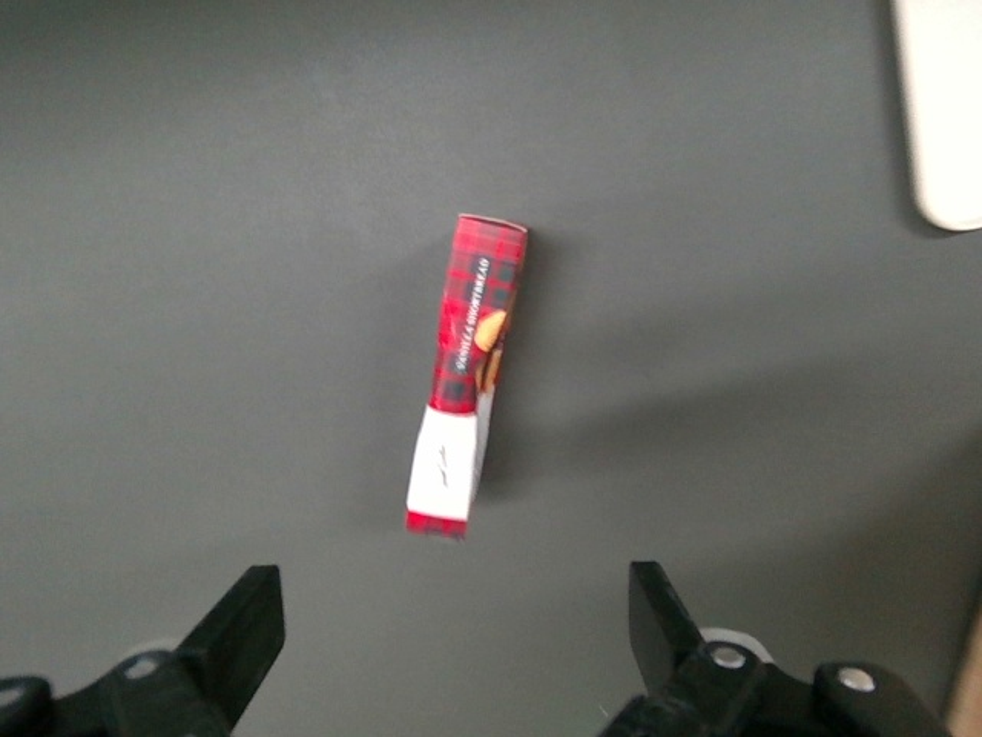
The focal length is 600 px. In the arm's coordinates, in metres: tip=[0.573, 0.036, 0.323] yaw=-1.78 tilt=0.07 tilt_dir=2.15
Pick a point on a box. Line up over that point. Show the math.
Box: pixel (468, 376)
Spot straight below the gripper: (494, 370)
Offset right in the picture ~ -0.014 m
Offset up in the picture ~ 0.007 m
Picture right, in the arm's axes = (cos(yaw), sin(yaw)) = (cos(-1.78), sin(-1.78)) = (-0.208, -0.978)
Picture up, in the arm's axes = (-sin(yaw), cos(yaw)) = (0.978, -0.208)
Move = offset right * picture right + offset up * picture up = -0.014 * (-0.208, -0.978) + 0.007 * (0.978, -0.208) = (0.010, 0.012) m
New position = tip + move = (0.573, 0.036) + (0.010, 0.012) = (0.583, 0.048) m
Distance to move = sqrt(0.010**2 + 0.012**2) = 0.016 m
Lined up before moving (within 0.02 m)? 0.016 < 0.02, so yes
